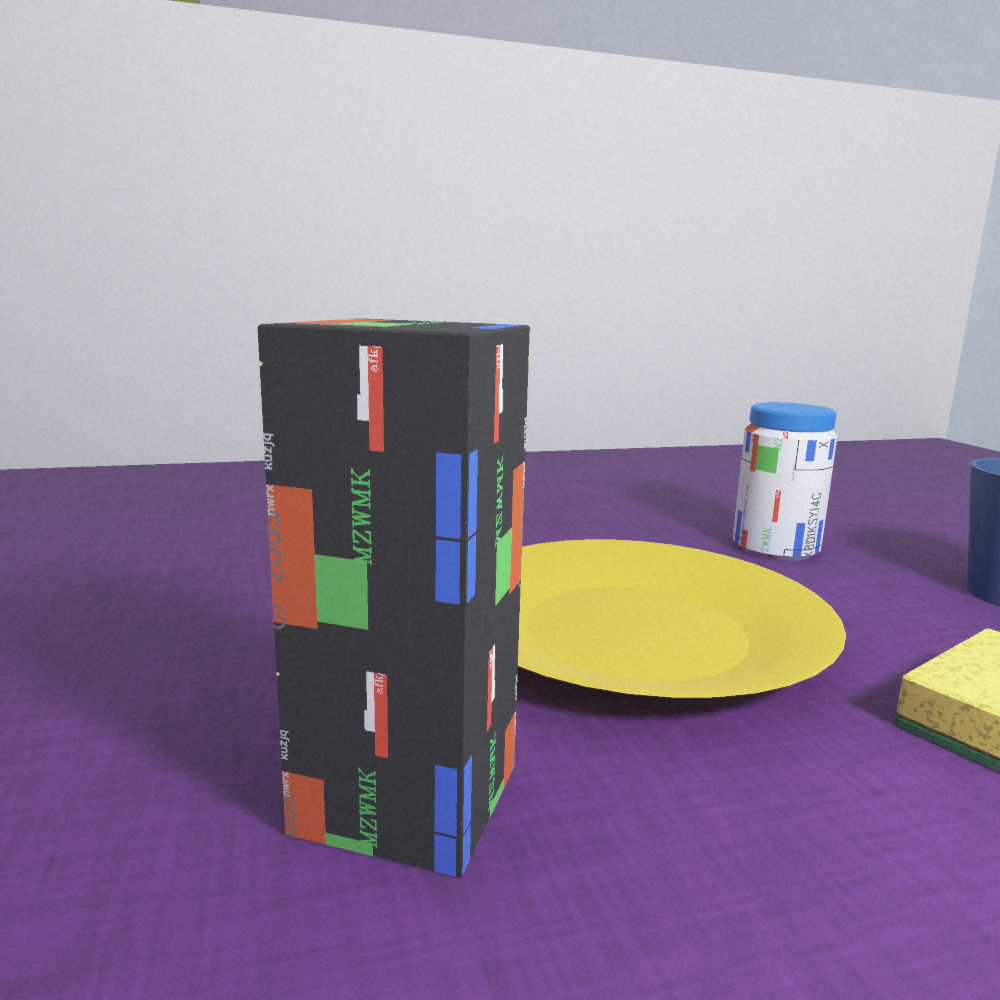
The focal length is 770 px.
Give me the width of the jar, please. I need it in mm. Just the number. 69
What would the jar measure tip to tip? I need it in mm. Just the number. 125
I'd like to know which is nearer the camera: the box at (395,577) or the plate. box
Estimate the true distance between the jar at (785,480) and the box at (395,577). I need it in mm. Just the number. 436
